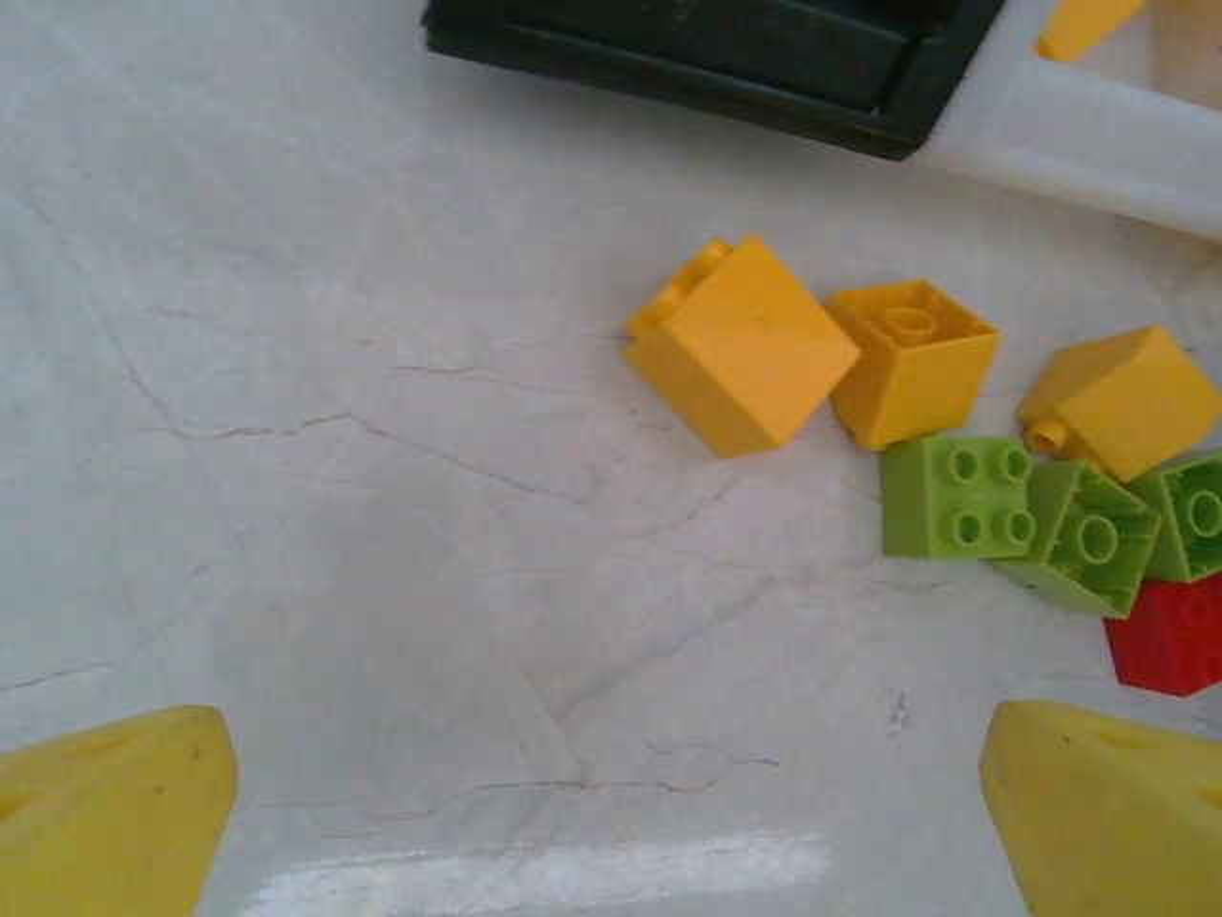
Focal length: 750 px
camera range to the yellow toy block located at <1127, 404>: 20.1 centimetres.
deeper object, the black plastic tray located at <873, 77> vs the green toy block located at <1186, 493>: The green toy block.
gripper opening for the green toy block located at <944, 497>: 3.6 centimetres.
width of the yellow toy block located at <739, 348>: 4.3 centimetres.
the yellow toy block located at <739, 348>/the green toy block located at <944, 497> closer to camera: The yellow toy block.
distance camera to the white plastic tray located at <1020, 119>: 18.0 centimetres.
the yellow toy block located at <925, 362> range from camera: 18.0 centimetres.
